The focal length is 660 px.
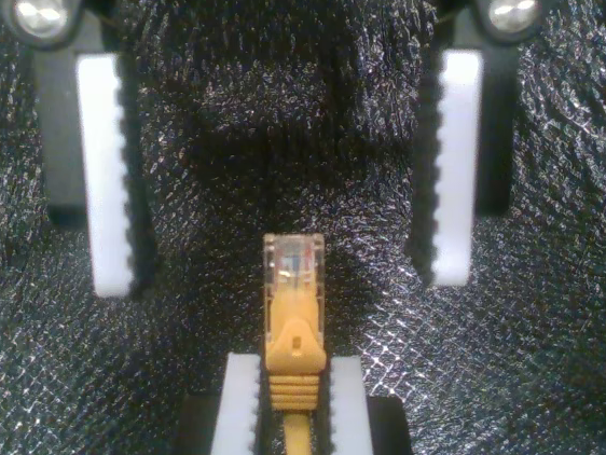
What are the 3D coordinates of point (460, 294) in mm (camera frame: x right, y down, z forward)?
(96, 41, 403)

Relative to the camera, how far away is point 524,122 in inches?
16.22

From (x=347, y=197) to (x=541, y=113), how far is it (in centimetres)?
13.1

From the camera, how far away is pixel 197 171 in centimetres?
41.2

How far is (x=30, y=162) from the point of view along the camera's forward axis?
16.45 inches

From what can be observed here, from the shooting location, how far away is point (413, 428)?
1.296 ft

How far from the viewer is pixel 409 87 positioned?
0.415 metres

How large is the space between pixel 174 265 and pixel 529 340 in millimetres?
221

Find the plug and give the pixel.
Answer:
[294, 264]

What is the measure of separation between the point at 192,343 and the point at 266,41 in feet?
0.640

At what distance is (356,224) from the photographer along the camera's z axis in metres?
0.407

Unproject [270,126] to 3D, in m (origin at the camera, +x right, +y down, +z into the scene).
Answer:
(-0.021, -0.063, 0.413)

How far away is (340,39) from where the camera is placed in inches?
16.44

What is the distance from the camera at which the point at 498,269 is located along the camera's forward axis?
1.323 feet

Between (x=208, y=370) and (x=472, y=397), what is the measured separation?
160 millimetres
